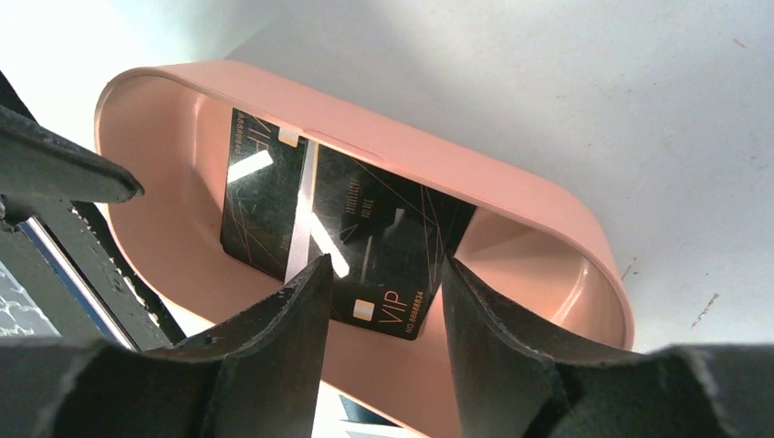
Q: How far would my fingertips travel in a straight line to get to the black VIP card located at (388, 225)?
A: 1.4cm
